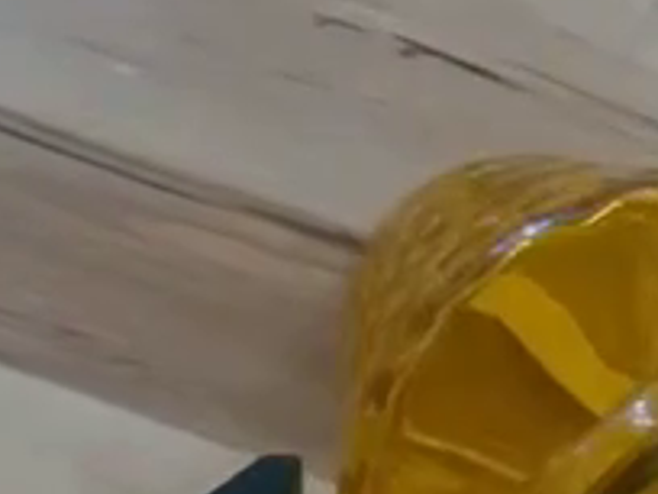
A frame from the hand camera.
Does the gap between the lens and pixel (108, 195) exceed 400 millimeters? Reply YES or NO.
NO
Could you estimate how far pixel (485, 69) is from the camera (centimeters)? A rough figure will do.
17 centimeters
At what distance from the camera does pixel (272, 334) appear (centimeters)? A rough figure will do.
18 centimeters
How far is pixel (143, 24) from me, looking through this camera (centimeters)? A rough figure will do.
17 centimeters
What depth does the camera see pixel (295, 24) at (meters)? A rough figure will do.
0.17 meters
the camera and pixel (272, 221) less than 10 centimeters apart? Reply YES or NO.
NO
